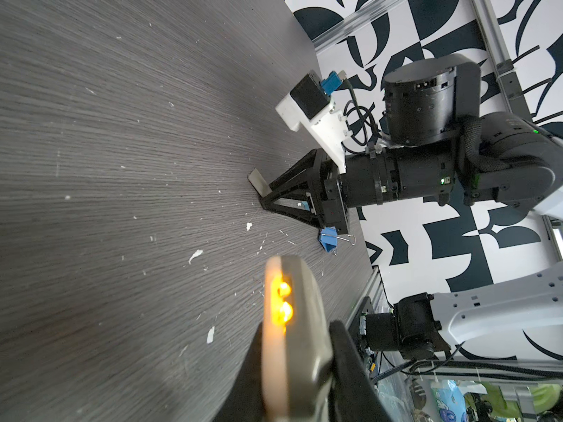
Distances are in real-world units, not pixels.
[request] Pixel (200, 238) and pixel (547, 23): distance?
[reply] 0.899 metres
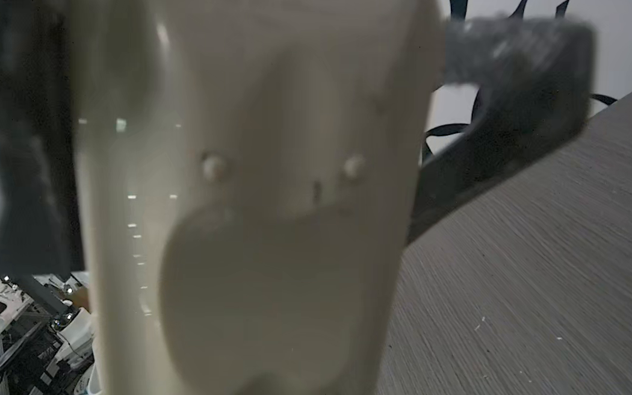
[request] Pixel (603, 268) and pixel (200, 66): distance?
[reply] 0.464 metres
